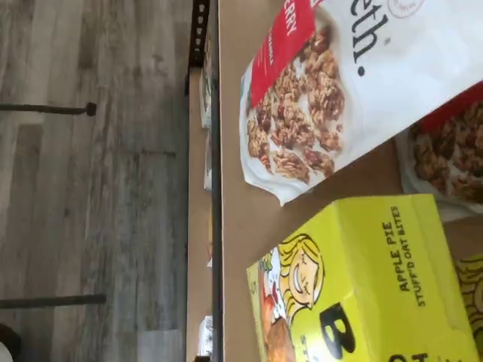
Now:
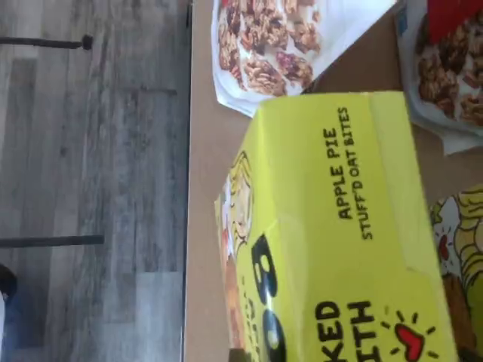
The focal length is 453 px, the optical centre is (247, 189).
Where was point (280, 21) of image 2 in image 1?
[308, 127]
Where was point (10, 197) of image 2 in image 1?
[14, 258]
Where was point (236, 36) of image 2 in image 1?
[267, 133]
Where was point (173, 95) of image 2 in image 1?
[172, 157]
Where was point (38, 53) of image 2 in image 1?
[43, 119]
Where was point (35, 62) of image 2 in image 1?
[40, 128]
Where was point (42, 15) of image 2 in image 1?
[48, 84]
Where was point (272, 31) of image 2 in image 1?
[301, 133]
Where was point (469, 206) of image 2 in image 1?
[467, 273]
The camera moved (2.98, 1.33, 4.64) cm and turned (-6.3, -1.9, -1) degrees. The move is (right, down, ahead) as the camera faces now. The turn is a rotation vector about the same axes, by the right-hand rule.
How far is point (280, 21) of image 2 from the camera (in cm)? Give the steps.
Same point in image 1: (308, 127)
Lens distortion: small
Without the rotation = (308, 127) rotated by (6.3, 1.9, 1) degrees = (326, 76)
Shift in y = 76 - 21 = 55 px
Pixels from centre = 76 - 189 = -113 px
Depth = (focal length * move down - pixels from centre * move ahead) / shift = (453 * 1.33 - (-113) * 4.64) / 55 = (602.49 - (-524.32)) / 55 = 1126.81 / 55 = 20.5 cm
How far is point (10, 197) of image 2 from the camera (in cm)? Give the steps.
Same point in image 1: (14, 258)
Lens distortion: small
Without the rotation = (14, 258) rotated by (6.3, 1.9, 1) degrees = (34, 203)
Shift in x = 34 - 10 = 24 px
Pixels from centre = 34 - 247 = -213 px
Depth = (focal length * move right - pixels from centre * move ahead) / shift = (453 * 2.98 - (-213) * 4.64) / 24 = (1349.94 - (-988.32)) / 24 = 2338.26 / 24 = 97.4 cm
